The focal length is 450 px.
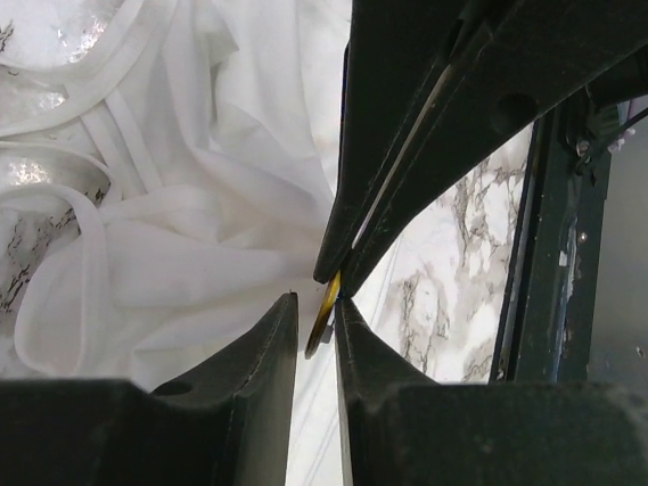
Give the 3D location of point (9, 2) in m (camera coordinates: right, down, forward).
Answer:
(-0.135, -0.103, 0.194)

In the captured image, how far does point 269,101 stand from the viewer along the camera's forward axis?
0.258 meters

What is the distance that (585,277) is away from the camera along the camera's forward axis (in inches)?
18.52

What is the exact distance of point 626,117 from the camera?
56.3cm

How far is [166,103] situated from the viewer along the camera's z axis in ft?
0.741

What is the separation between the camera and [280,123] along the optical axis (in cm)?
26.0

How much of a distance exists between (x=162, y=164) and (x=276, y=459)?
0.168m

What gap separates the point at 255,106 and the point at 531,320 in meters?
0.317

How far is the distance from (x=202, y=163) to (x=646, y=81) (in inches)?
18.57

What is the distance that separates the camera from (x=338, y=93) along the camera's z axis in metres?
0.293

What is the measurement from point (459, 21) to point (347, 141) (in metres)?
0.034

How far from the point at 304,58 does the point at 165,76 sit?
0.092 meters

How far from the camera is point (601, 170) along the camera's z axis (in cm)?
51.7

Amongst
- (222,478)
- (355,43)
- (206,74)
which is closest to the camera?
(222,478)

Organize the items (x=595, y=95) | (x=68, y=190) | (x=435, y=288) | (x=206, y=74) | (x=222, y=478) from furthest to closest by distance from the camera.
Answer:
(x=595, y=95)
(x=435, y=288)
(x=206, y=74)
(x=68, y=190)
(x=222, y=478)

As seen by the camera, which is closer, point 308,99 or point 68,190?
point 68,190

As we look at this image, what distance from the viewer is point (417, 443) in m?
0.031

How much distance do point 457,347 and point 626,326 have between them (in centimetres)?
31.6

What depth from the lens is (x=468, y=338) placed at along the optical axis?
352mm

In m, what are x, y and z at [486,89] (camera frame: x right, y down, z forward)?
(0.029, -0.027, 0.079)

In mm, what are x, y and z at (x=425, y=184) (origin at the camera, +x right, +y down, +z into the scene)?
(23, -13, 101)

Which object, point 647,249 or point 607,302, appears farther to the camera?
point 647,249

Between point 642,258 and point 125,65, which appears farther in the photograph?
point 642,258
